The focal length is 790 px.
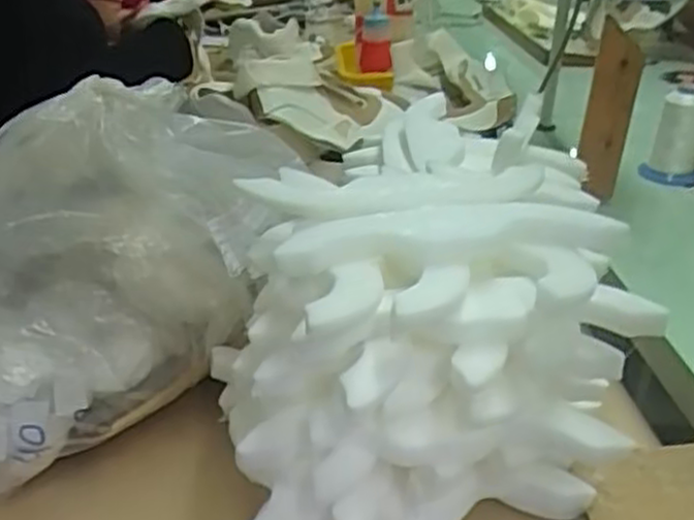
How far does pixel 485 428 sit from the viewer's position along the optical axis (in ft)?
1.460

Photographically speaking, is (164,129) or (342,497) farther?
(164,129)

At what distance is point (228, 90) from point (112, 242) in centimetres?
37.9

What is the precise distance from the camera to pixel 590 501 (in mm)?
492

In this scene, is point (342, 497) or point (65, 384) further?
point (65, 384)

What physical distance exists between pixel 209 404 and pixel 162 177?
0.558 ft

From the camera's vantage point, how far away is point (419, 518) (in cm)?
47.4

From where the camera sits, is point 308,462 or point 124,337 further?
point 124,337

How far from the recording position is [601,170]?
0.858 meters

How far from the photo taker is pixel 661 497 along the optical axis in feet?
1.630

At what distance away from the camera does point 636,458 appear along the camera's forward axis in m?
0.529

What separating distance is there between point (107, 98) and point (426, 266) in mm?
240

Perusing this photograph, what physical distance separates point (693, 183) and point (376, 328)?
2.015 ft

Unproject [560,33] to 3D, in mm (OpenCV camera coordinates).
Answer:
(271, -291, 1034)

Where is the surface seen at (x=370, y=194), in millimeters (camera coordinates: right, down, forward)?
(14, -42, 502)

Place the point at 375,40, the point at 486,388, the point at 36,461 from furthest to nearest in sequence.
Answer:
1. the point at 375,40
2. the point at 36,461
3. the point at 486,388

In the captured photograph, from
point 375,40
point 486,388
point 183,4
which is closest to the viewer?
point 486,388

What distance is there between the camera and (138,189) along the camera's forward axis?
514 millimetres

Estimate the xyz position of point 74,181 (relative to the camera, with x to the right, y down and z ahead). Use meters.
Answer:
(-0.186, -0.054, 0.524)

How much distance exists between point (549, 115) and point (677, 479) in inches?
24.92

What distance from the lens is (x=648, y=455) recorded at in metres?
0.531

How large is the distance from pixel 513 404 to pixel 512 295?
63 millimetres

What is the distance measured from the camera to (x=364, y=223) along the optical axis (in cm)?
47.8
